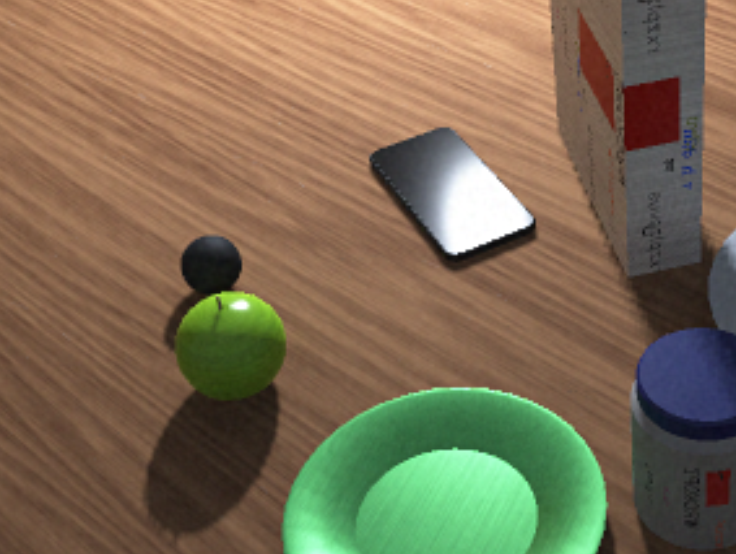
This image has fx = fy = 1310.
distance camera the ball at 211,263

94.0 cm.

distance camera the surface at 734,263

89.0 cm.

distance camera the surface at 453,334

90.1 cm.

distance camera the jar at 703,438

67.6 cm.

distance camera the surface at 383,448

82.1 cm.

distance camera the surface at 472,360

88.0 cm.

